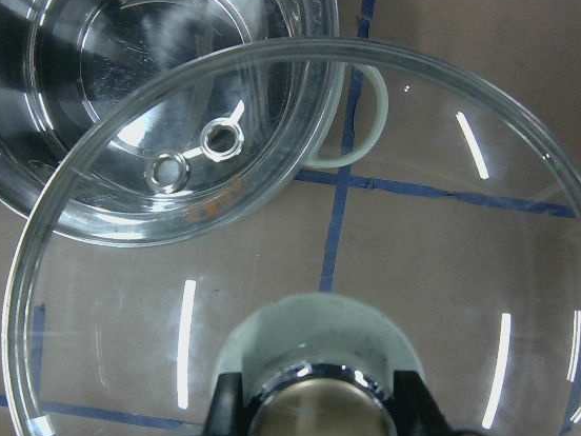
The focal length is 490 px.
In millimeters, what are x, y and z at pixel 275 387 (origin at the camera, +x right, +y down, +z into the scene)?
(-4, 46, 133)

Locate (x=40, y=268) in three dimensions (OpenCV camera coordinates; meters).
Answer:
(-0.100, 0.020, 0.194)

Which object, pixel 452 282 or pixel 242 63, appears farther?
pixel 452 282

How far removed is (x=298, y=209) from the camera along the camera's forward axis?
0.417m

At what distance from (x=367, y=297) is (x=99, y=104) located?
0.269 meters

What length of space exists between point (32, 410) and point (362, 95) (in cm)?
32.2

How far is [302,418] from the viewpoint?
0.132 m

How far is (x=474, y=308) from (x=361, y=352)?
1.014 feet

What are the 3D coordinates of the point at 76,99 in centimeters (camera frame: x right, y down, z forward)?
(-16.2, -9.0, 36.9)

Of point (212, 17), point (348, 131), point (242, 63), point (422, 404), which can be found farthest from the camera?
point (348, 131)

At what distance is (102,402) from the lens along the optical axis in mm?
416

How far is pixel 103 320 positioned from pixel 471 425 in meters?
0.337

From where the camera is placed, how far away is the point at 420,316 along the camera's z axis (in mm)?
426

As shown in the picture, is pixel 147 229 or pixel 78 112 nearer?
pixel 147 229

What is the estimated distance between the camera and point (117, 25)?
0.370m

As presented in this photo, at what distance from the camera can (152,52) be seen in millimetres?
374

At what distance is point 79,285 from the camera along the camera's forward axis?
1.380 feet

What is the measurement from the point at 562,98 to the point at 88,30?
38.0 centimetres

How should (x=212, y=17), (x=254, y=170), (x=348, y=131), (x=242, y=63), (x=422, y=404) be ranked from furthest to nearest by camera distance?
(x=348, y=131)
(x=212, y=17)
(x=254, y=170)
(x=242, y=63)
(x=422, y=404)

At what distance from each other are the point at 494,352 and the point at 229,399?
0.358 m

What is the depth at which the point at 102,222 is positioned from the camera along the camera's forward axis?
0.974 feet

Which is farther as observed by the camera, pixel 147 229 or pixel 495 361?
pixel 495 361

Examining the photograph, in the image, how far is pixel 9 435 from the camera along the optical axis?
0.440 meters
